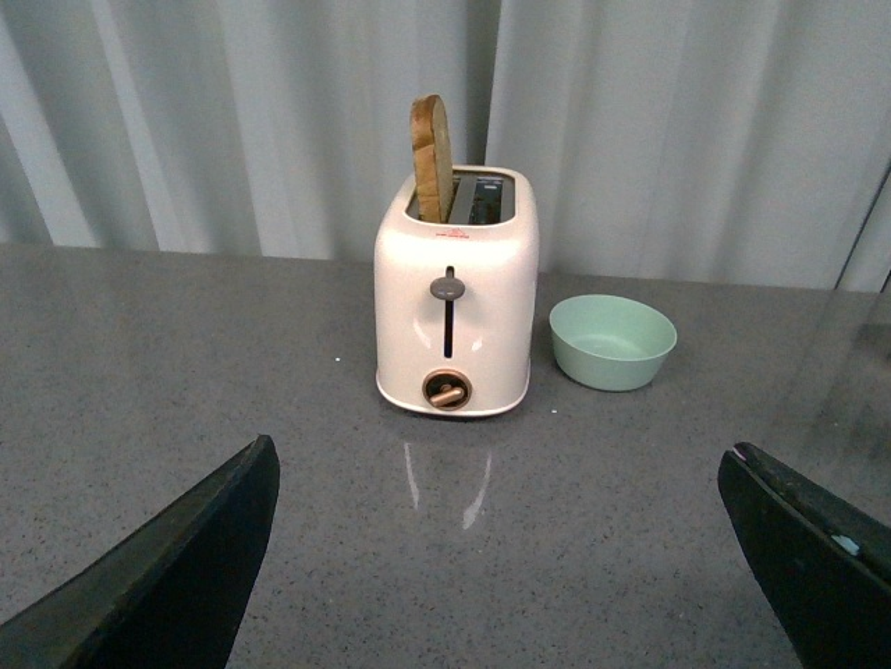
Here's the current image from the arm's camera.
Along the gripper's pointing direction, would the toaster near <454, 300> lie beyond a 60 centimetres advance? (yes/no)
No
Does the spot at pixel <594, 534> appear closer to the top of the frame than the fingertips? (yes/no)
No
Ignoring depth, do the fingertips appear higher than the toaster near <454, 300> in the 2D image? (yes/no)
No
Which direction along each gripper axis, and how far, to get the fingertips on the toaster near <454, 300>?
0.1 centimetres to the left, 10.5 centimetres down and 28.5 centimetres forward
